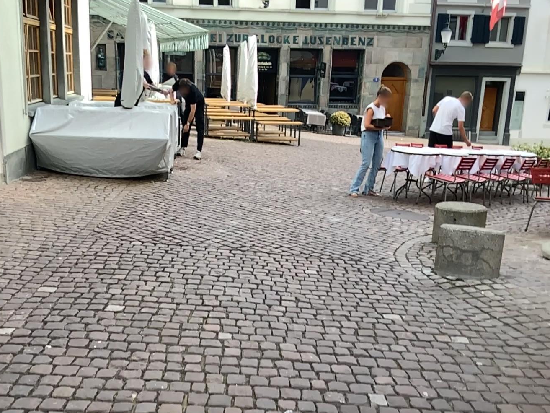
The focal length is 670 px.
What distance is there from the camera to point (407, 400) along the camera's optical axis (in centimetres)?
300

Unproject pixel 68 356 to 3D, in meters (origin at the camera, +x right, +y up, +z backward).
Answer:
(-1.01, -0.73, -3.18)

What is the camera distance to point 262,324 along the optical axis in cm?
382

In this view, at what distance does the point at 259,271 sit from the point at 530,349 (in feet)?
6.34

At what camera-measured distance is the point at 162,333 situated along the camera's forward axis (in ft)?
11.7

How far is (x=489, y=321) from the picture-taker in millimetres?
4169

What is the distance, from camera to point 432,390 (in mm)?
3113

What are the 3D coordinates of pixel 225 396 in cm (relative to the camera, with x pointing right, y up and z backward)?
(-22, -84, -290)

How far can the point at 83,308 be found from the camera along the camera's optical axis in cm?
385

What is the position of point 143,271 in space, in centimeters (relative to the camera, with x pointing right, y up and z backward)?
(-94, -46, -470)

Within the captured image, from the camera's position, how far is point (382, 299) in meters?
4.45

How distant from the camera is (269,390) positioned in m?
2.99

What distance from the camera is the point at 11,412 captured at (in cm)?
261
